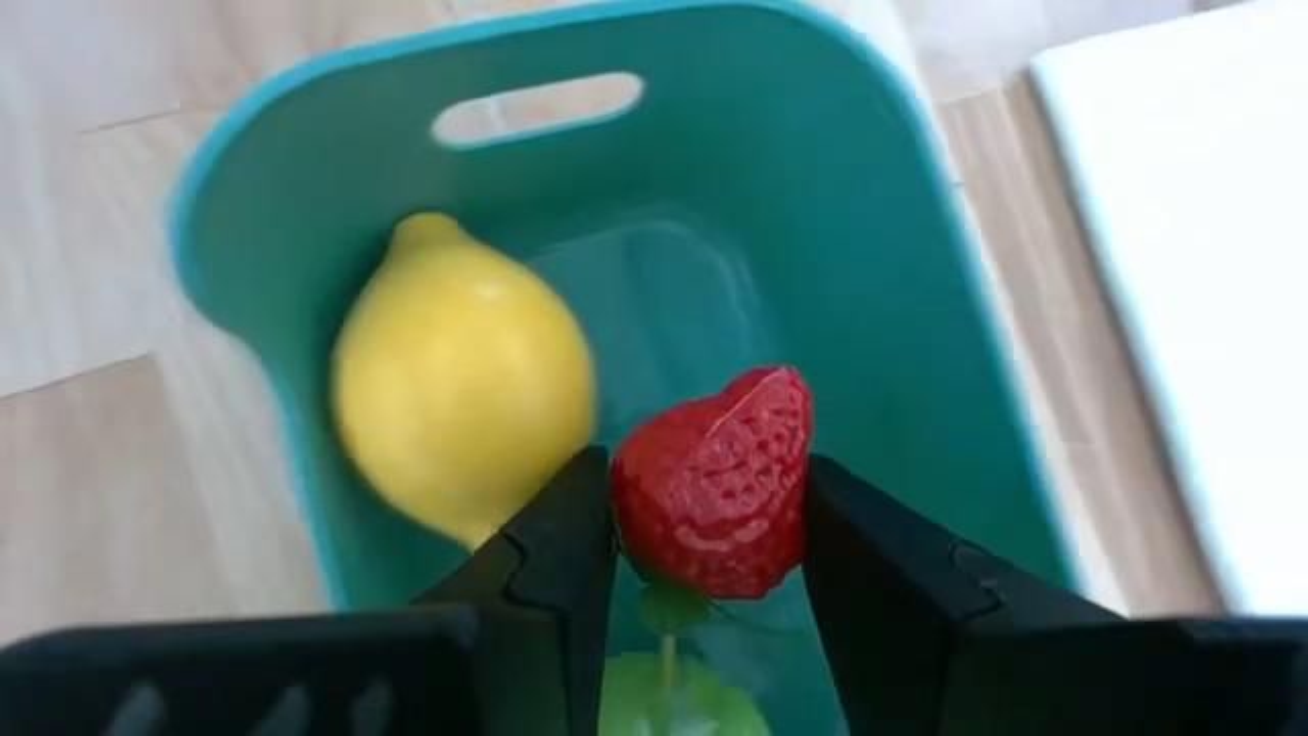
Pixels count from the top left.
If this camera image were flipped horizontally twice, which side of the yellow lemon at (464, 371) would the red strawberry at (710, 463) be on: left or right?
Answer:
right
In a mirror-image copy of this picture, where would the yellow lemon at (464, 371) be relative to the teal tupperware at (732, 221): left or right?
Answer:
right
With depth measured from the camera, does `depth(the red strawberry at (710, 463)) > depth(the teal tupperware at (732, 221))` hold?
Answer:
no
